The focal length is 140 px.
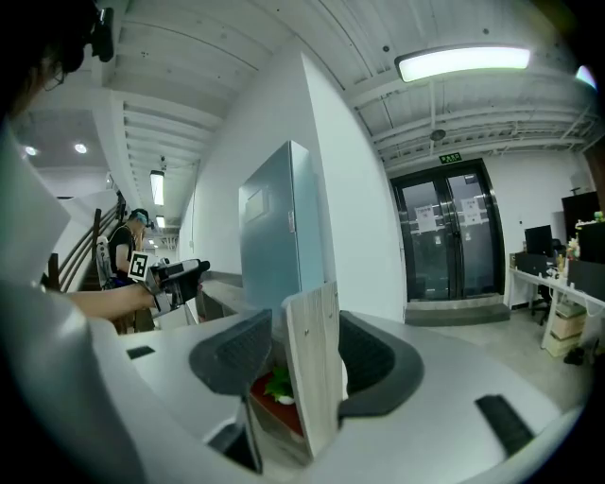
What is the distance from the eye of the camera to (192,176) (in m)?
2.10

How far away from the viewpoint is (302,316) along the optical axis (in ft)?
0.61

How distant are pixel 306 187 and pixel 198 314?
0.99m

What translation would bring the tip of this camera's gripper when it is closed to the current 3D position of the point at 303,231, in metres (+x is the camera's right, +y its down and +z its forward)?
(0.005, -0.070, 0.132)

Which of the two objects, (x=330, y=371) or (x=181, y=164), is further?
(x=181, y=164)

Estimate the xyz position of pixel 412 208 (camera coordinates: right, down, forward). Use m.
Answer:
(2.041, -0.628, 2.308)

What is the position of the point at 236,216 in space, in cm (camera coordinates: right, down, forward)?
(-31.6, -11.8, 61.7)

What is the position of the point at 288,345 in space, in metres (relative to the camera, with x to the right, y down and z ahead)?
(-0.022, 0.138, 0.164)

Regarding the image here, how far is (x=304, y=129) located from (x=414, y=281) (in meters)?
3.02

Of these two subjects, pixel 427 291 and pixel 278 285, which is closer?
pixel 278 285

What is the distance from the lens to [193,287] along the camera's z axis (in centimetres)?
29.2

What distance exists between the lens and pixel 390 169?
87.85 inches

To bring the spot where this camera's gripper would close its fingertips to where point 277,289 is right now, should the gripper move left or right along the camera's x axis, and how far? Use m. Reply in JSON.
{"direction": "left", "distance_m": 0.044}

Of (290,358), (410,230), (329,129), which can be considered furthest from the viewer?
(410,230)

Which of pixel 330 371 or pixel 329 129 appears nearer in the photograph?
pixel 330 371

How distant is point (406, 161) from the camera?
2007 mm

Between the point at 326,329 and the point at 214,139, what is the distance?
6.455 feet

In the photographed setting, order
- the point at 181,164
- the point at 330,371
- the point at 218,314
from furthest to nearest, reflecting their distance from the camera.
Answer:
1. the point at 181,164
2. the point at 218,314
3. the point at 330,371

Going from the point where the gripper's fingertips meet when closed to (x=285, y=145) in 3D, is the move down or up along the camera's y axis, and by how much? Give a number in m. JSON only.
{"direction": "up", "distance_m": 0.240}

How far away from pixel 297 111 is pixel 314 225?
43.5 centimetres

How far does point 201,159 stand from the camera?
1658 millimetres

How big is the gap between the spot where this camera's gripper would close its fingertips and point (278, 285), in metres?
0.15

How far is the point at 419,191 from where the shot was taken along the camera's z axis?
220.9 centimetres

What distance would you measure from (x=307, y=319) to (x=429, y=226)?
118.12 inches

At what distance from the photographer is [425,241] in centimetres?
216.3

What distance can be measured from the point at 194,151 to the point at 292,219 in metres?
2.51

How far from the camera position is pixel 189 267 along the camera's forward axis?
0.855 ft
